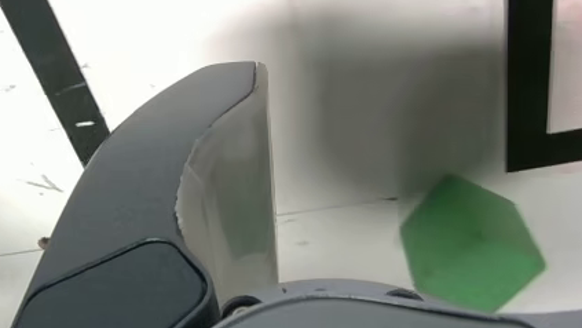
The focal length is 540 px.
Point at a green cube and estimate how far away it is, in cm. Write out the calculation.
Pixel: (468, 244)
Opposite edges: (424, 199), (510, 298)
Size in pixels = √((510 - 424)² + (298 - 199)²) = 131 px
Real size ≈ 5.4 cm
Distance = focal length · real size / size in pixels = 540 · 5.4 / 131 = 22.3 cm
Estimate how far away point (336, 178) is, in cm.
24.9
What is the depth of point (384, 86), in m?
0.22
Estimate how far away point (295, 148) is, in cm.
24.0
